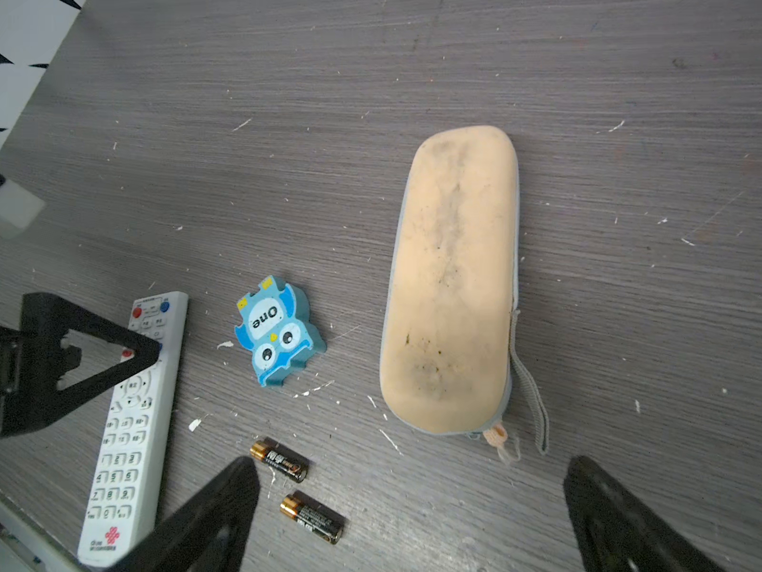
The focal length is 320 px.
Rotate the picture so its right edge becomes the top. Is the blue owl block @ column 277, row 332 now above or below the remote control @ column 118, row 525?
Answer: above
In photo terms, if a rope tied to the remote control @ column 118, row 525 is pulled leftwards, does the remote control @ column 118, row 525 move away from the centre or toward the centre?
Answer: away from the centre
